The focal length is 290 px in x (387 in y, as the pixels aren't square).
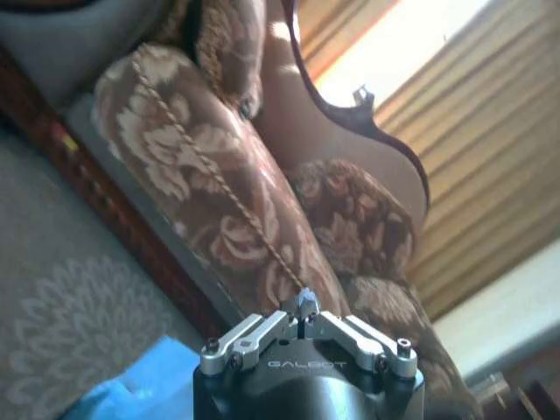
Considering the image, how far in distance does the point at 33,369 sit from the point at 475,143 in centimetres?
287.2

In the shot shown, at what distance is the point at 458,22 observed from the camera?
2.037 metres

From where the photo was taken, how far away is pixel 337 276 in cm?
148.8

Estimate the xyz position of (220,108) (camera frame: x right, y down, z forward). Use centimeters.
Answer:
(-16.5, -20.4, 74.1)

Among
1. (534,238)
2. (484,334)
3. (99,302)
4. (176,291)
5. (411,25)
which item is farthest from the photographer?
(534,238)

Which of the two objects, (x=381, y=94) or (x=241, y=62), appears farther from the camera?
(x=381, y=94)

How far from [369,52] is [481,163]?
129.8 centimetres

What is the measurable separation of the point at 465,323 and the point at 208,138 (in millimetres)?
2830

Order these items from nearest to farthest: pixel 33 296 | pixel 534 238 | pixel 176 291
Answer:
pixel 33 296 → pixel 176 291 → pixel 534 238

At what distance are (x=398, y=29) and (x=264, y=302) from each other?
1.882 m

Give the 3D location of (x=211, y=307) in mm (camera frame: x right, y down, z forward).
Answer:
(-225, 219, 875)

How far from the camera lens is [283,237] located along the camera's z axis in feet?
2.554

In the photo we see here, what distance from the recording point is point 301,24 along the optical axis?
1.946 metres

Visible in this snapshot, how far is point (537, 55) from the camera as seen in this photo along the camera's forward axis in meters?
2.178

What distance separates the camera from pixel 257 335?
0.470 feet

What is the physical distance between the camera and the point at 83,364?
639mm

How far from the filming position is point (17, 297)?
585mm

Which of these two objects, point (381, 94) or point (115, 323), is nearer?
point (115, 323)

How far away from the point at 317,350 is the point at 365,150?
1637mm

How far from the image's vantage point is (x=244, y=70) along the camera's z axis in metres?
0.792

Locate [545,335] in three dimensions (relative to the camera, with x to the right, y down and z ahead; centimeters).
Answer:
(196.3, 69.6, 213.9)

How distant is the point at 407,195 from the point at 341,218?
63.9 centimetres

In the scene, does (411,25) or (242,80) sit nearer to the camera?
(242,80)
